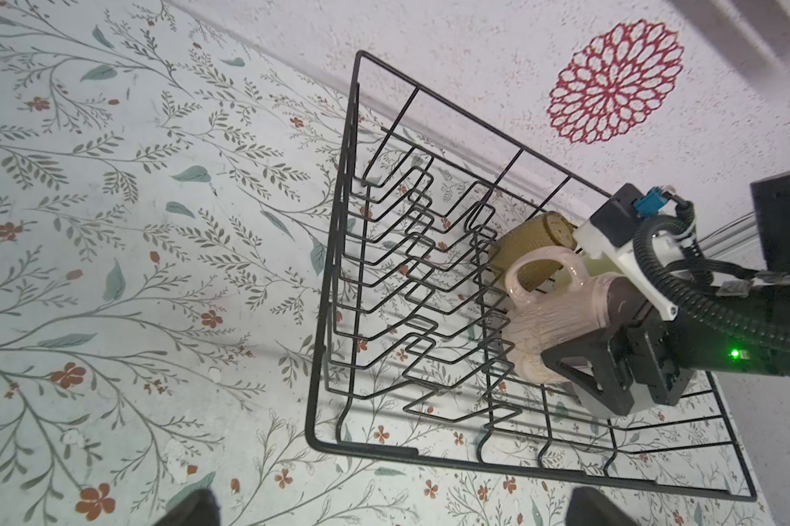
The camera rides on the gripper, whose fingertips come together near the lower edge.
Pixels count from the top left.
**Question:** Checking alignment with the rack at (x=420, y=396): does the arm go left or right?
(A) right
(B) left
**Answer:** A

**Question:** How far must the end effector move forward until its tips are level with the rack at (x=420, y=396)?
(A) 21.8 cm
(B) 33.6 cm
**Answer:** A

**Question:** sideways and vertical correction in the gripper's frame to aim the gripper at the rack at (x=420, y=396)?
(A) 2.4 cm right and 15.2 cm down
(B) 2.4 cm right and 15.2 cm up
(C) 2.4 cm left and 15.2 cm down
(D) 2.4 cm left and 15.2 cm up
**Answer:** A

